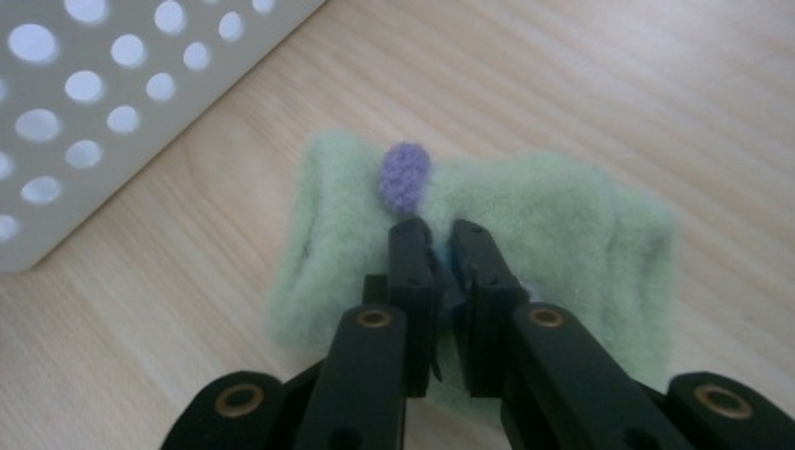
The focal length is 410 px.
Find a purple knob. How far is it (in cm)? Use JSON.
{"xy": [404, 173], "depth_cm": 11.3}
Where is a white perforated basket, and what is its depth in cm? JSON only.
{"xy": [92, 113], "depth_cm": 11.1}
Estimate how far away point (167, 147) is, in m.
0.146
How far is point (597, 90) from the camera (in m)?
0.145
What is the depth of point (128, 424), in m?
0.118
